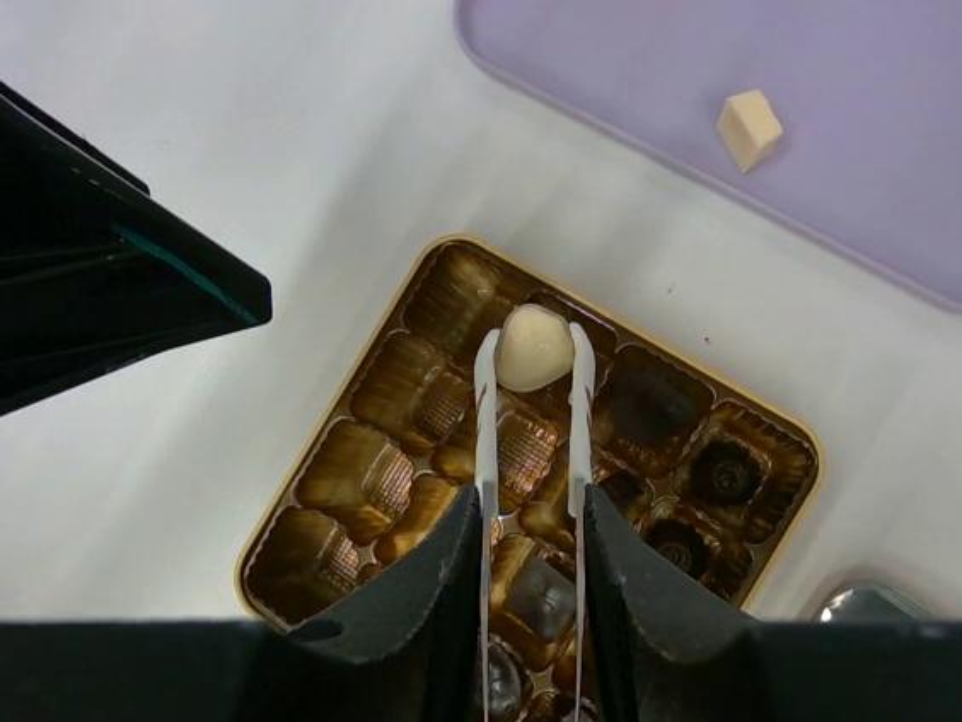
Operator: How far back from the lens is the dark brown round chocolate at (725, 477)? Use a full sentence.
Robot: The distance between the lens and the dark brown round chocolate at (725, 477) is 25.2 cm.
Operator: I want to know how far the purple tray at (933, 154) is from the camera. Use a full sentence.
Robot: The camera sees the purple tray at (933, 154) at a depth of 29.5 cm.
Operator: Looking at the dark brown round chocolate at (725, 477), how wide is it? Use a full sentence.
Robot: In reality, the dark brown round chocolate at (725, 477) is 2.5 cm wide.
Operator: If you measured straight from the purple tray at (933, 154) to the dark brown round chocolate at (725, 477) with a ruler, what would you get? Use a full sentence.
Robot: The segment joining the purple tray at (933, 154) and the dark brown round chocolate at (725, 477) has a length of 18.0 cm.
